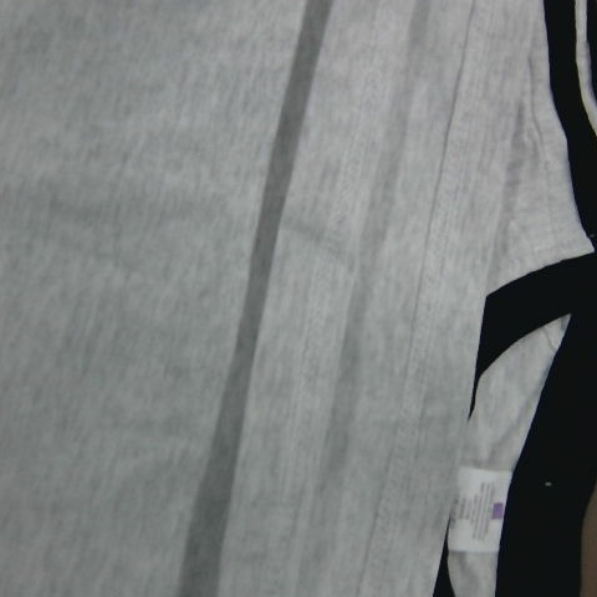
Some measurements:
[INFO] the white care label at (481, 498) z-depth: 7.3 inches.
